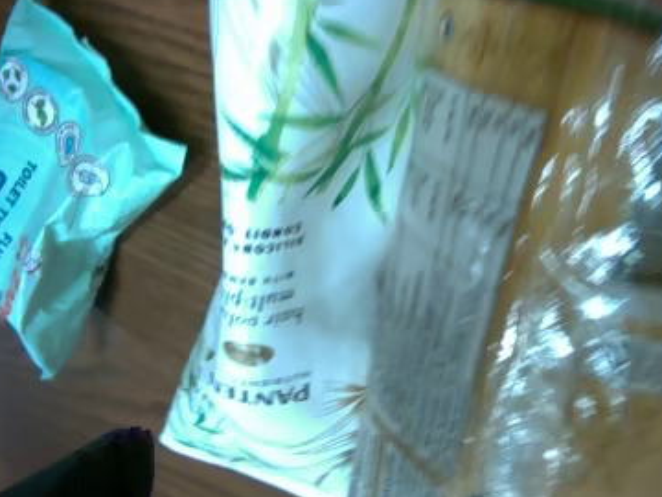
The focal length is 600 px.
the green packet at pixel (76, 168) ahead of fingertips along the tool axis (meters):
0.106
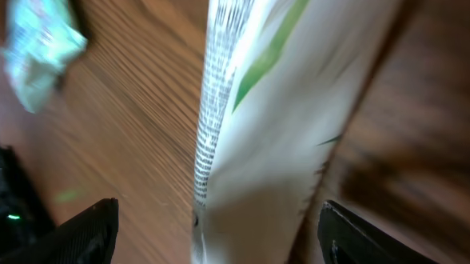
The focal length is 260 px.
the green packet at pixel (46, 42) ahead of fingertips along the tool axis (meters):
0.129
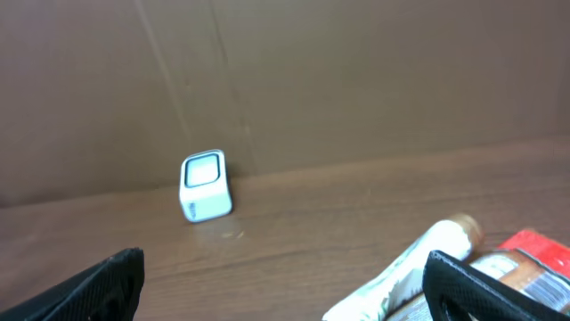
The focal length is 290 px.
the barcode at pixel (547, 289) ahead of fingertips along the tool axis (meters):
0.126
